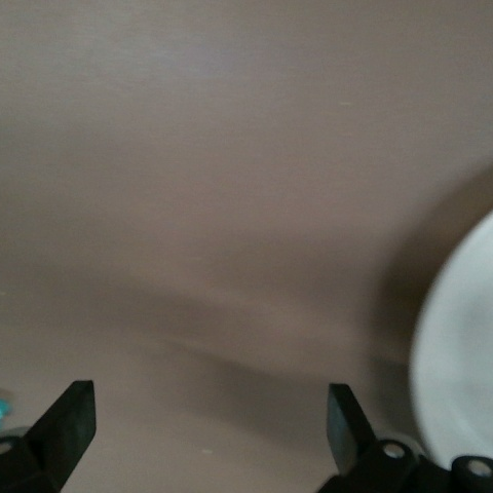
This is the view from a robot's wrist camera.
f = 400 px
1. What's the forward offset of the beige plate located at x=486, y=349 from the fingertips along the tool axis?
33 millimeters
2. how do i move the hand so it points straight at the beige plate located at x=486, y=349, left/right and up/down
right by 134 millimeters; up by 5 millimeters
